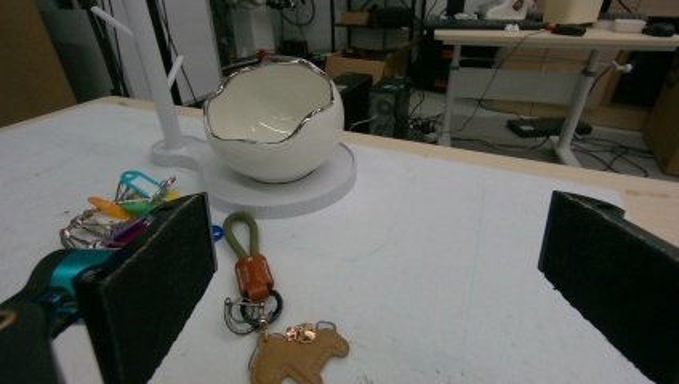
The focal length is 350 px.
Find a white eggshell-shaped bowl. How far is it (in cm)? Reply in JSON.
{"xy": [273, 127], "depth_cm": 38.6}
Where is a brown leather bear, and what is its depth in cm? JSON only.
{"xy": [289, 357], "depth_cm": 20.0}
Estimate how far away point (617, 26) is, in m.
1.198
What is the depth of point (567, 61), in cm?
189.6
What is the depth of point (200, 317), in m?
0.227
